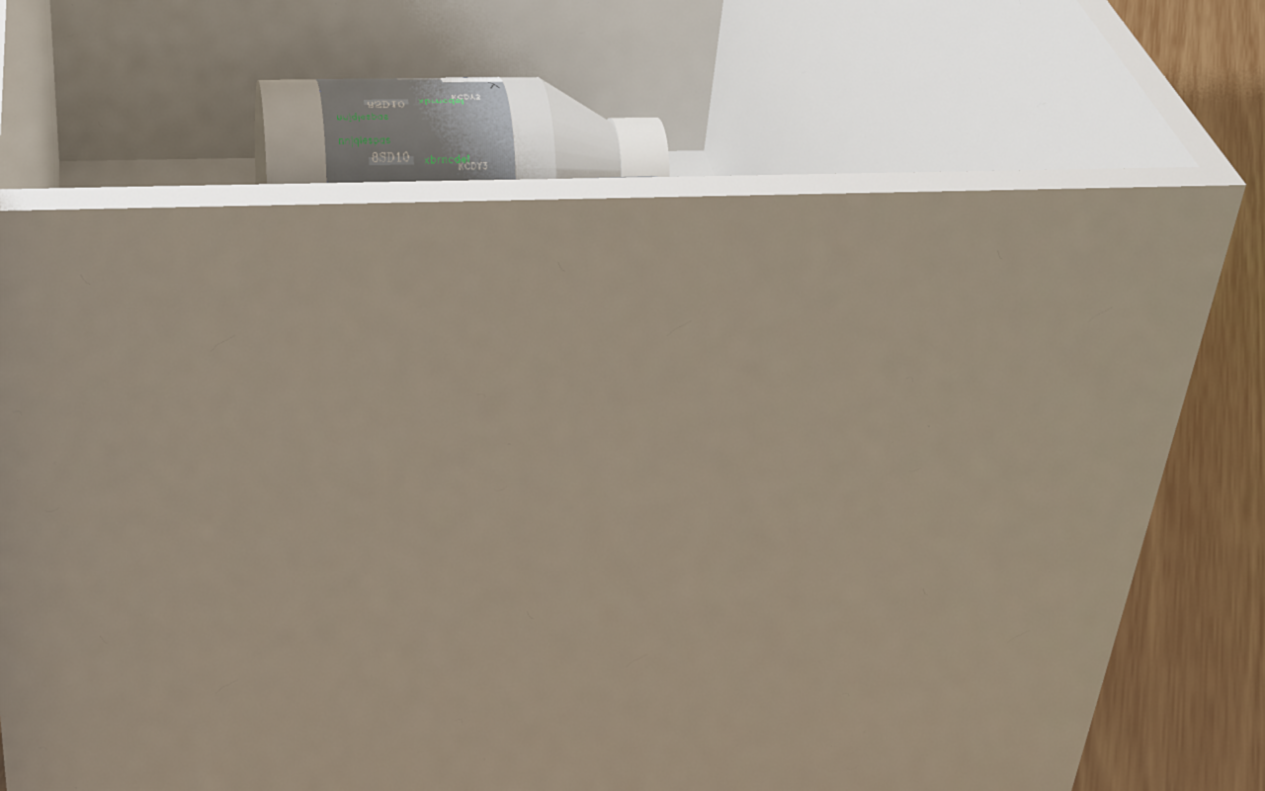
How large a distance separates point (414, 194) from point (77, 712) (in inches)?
4.46

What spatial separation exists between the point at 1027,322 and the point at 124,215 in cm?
14.6

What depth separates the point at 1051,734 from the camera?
446mm

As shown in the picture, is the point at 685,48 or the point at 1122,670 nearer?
the point at 1122,670

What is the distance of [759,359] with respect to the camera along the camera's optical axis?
379 millimetres

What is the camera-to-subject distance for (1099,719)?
20.54 inches

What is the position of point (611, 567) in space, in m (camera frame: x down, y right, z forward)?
(0.029, -0.004, 0.399)

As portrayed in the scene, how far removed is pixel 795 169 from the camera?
609 mm

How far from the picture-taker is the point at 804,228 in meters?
0.365

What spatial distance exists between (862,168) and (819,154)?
0.035 m

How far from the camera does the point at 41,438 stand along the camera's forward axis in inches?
14.21

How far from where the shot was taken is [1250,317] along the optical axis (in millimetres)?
662

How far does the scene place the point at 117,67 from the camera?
0.650 m

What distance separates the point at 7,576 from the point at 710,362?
0.387 feet

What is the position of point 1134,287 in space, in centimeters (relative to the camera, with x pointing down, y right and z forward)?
(-1.8, 8.2, 38.5)

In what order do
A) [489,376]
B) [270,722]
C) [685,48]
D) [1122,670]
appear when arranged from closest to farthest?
[489,376], [270,722], [1122,670], [685,48]

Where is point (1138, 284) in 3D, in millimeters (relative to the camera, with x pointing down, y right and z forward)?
(-18, 83, 384)

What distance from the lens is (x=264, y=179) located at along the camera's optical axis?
602 mm

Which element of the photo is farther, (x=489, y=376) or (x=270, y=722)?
(x=270, y=722)

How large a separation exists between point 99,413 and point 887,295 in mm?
125

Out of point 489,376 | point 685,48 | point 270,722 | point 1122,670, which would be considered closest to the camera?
point 489,376

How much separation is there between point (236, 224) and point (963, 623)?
6.17 inches
